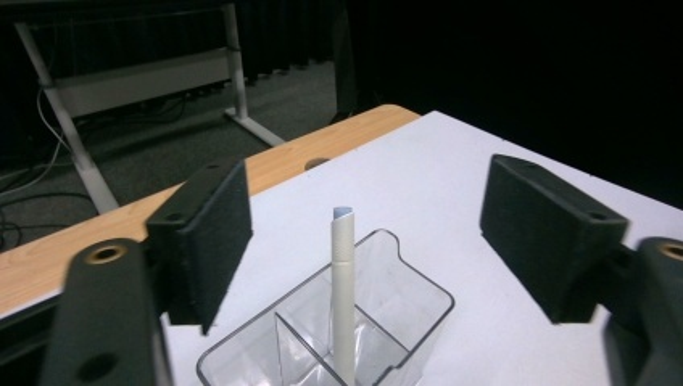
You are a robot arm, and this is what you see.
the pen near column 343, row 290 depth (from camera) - 18 cm.
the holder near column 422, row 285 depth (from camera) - 21 cm.
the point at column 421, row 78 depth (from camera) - 101 cm.
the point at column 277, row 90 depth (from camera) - 239 cm.
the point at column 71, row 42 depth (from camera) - 151 cm.
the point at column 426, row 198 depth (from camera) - 42 cm.
